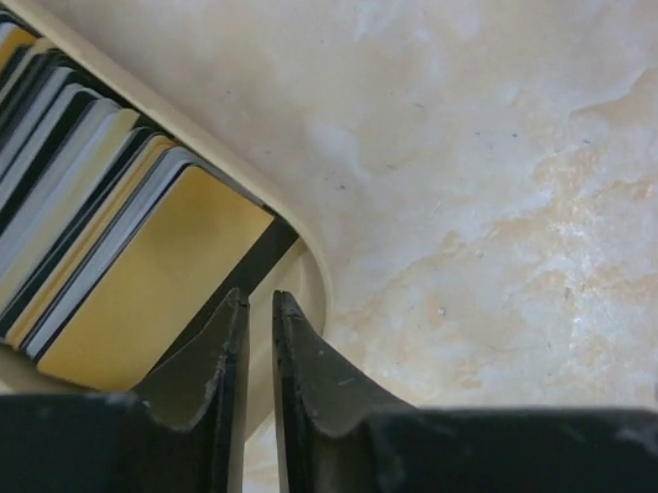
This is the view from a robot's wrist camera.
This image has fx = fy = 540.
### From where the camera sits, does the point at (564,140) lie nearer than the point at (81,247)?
No

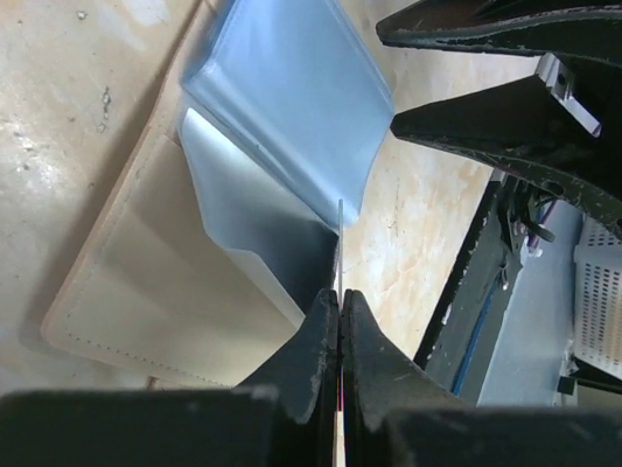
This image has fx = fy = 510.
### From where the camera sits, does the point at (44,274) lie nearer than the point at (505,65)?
Yes

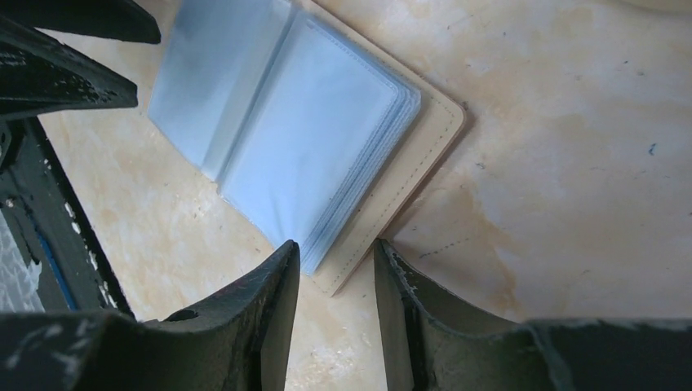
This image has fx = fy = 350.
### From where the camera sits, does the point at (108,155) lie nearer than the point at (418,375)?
No

